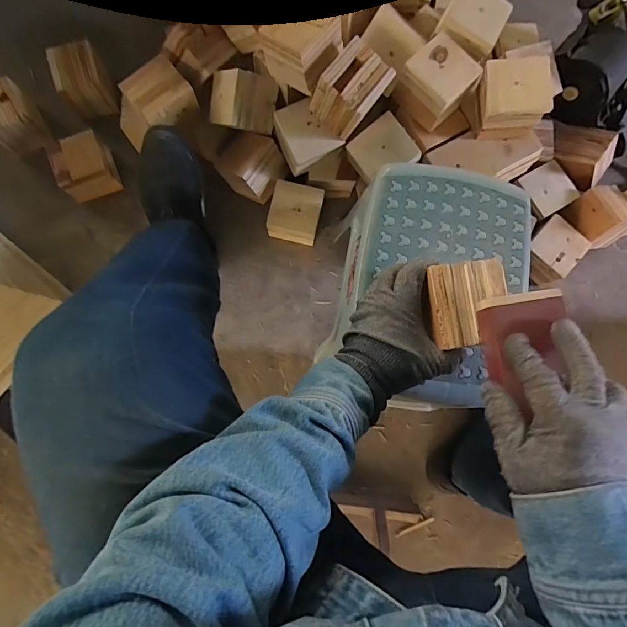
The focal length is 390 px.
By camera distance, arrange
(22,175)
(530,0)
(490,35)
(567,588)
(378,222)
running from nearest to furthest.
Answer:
(567,588) → (378,222) → (490,35) → (22,175) → (530,0)

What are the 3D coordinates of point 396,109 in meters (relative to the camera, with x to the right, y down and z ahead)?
(0.151, -0.372, 0.717)

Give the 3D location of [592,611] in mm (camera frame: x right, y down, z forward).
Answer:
(194, 207, 274)

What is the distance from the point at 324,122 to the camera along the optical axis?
26.56 inches

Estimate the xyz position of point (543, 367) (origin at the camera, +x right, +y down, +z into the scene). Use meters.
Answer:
(0.194, 0.046, 0.334)

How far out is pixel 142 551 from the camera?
0.763ft

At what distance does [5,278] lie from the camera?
569 mm

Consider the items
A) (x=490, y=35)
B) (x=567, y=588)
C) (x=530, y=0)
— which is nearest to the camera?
(x=567, y=588)

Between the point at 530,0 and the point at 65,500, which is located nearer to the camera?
the point at 65,500

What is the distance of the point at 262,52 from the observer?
64.3 cm

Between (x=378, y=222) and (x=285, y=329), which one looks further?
(x=285, y=329)

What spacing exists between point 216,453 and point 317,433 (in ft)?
0.28

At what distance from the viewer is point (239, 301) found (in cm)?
80.8

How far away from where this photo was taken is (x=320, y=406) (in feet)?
1.12

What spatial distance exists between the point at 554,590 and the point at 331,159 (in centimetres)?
70.2

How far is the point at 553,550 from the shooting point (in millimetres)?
300

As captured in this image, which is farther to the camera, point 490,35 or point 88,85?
point 88,85

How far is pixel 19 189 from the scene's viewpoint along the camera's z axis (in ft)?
2.51

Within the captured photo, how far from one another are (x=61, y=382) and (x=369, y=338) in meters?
0.27

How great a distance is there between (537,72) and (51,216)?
0.94 meters

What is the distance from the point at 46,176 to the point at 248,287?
17.81 inches

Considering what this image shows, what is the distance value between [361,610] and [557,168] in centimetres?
83.7

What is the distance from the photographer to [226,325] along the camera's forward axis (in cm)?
80.2
